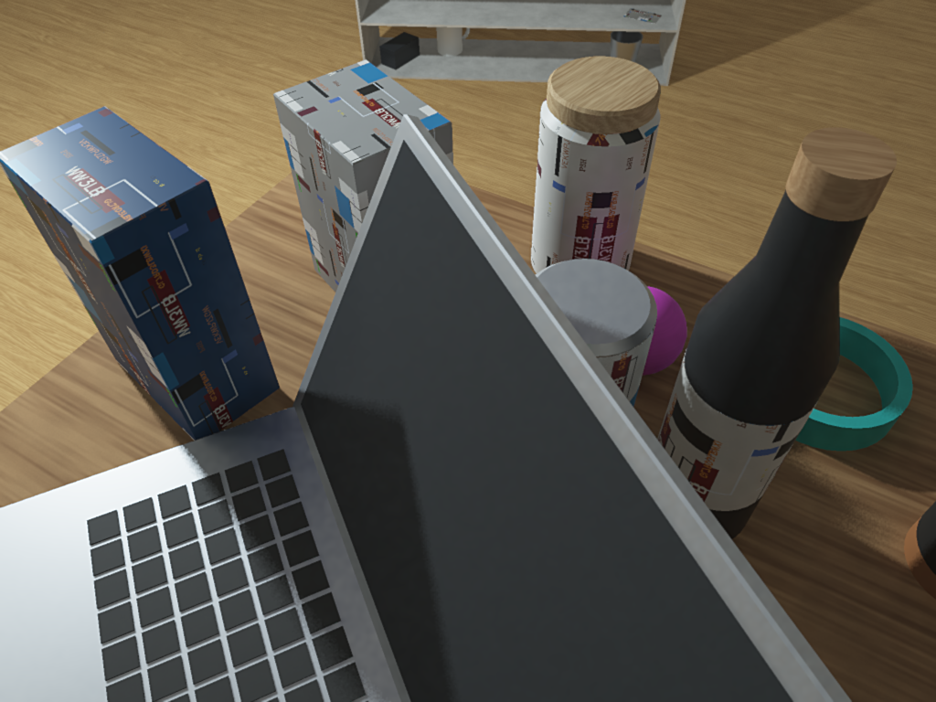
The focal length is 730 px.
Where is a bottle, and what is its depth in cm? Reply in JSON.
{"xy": [773, 329], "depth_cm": 28.2}
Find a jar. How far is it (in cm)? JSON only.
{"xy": [593, 160], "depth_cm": 43.4}
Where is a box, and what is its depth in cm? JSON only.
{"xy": [147, 265], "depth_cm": 35.0}
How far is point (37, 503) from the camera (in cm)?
40.9
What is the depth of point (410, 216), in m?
0.33
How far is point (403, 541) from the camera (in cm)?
33.7
